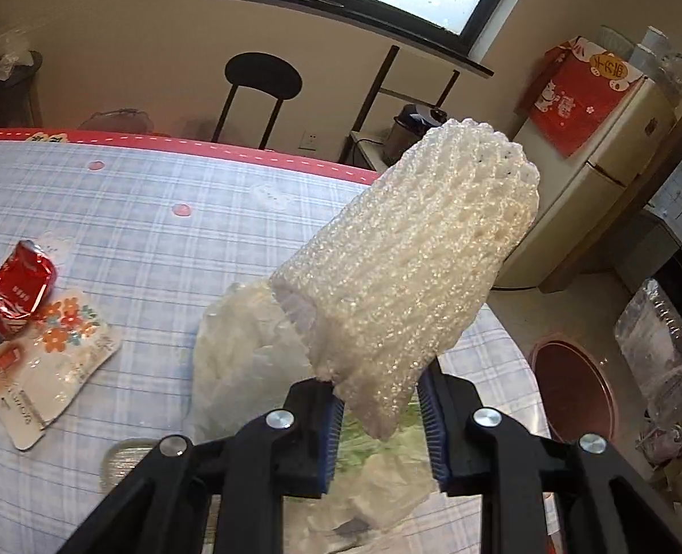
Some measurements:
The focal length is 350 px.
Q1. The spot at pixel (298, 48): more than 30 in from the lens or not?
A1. Yes.

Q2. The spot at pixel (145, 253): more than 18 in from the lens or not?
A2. No.

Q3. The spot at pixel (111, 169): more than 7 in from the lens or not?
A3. Yes.

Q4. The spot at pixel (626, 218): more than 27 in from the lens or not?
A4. Yes.

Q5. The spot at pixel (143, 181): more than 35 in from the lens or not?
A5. No.

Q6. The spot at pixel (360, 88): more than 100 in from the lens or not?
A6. No.

